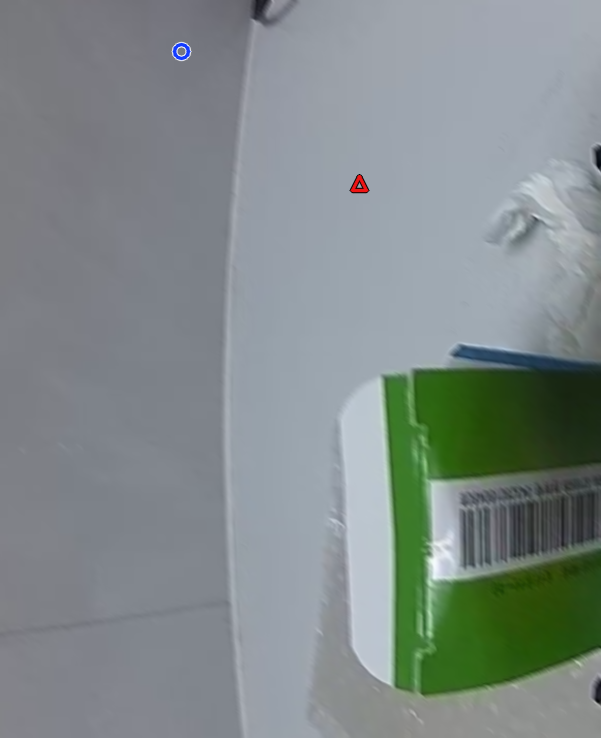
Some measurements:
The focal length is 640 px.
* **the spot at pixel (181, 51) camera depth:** 15.4 inches.
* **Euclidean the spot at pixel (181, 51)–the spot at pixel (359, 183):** 7.7 inches.
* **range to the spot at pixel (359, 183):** 11.6 inches.
